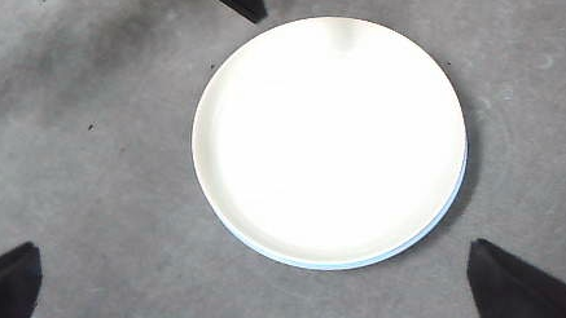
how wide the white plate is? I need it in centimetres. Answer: 20.5 cm
